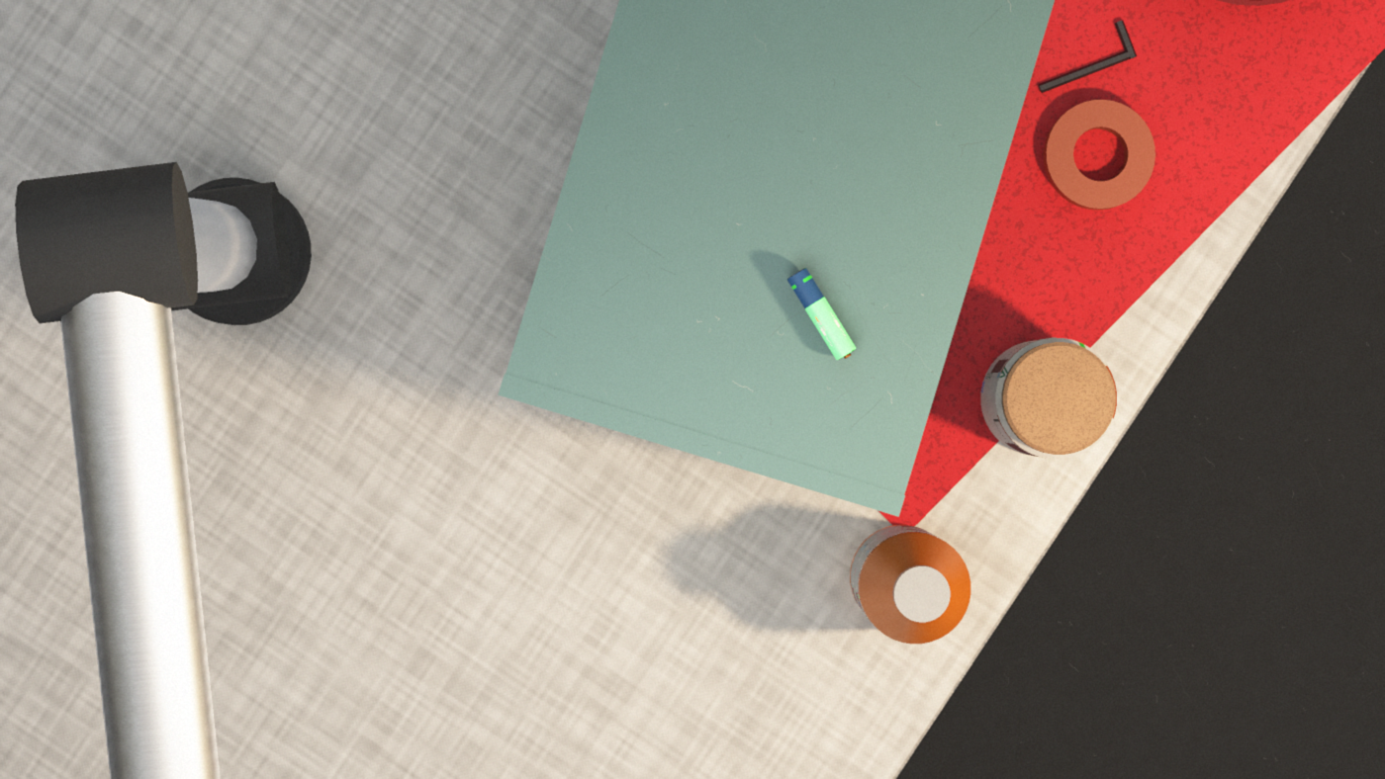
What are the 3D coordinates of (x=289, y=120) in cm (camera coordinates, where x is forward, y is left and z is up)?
(218.9, 23.7, 15.9)

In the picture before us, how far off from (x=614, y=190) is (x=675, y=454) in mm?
493

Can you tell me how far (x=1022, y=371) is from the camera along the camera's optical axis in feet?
6.735

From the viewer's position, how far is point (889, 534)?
209.5 cm

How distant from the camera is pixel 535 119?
2.189 metres

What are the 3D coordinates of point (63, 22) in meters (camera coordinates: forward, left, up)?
(2.189, 0.370, 0.216)

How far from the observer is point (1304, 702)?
3071 mm

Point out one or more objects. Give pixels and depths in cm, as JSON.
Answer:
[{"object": "jar", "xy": [1049, 397], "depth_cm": 205.3}, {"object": "battery", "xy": [821, 314], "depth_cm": 170.3}]

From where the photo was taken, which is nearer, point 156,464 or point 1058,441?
point 156,464

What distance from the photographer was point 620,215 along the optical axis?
1.713 meters

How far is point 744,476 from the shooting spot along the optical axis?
2188 millimetres

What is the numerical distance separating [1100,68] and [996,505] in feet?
0.865

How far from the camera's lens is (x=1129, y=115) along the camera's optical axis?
2.168 meters

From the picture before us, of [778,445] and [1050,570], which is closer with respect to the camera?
[778,445]

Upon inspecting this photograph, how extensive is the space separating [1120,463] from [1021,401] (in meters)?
1.035

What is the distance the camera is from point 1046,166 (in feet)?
7.145

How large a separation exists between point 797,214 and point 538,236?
49.5 centimetres

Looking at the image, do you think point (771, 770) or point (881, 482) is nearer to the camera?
point (881, 482)
